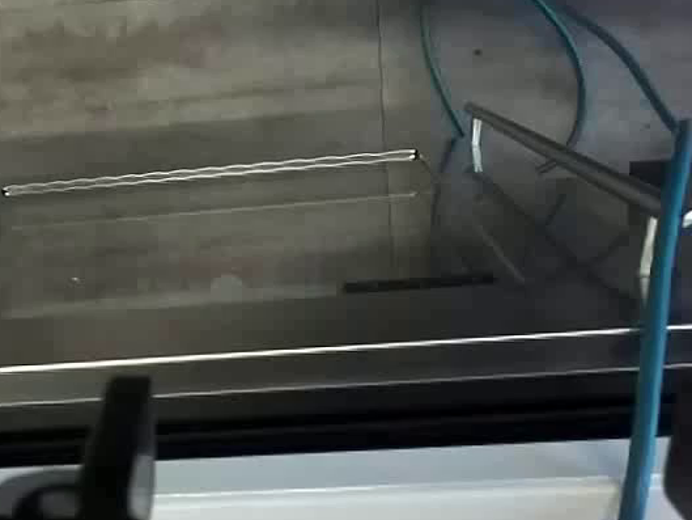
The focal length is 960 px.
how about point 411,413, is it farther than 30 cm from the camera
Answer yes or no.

yes

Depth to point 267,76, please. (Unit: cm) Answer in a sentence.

That's 116.9 cm.

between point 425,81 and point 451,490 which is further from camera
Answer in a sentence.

My answer is point 425,81.

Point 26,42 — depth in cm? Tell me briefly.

Looks like 115.9 cm.

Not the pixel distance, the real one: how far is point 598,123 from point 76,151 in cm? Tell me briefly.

Approximately 63.1 cm.

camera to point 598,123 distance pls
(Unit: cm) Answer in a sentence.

Point 598,123 sits about 118.0 cm away.

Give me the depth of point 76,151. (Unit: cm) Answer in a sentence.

It's roughly 118.8 cm from the lens.

